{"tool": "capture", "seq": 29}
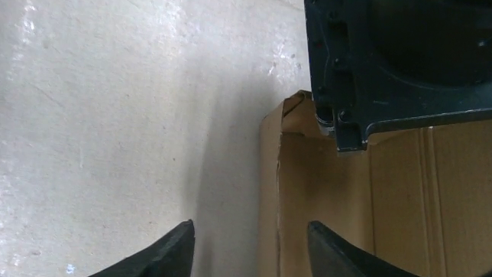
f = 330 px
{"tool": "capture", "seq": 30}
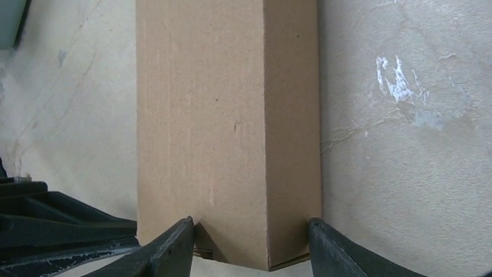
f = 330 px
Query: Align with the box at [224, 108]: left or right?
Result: Left
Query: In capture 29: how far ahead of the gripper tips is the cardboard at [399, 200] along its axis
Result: 4.8 centimetres
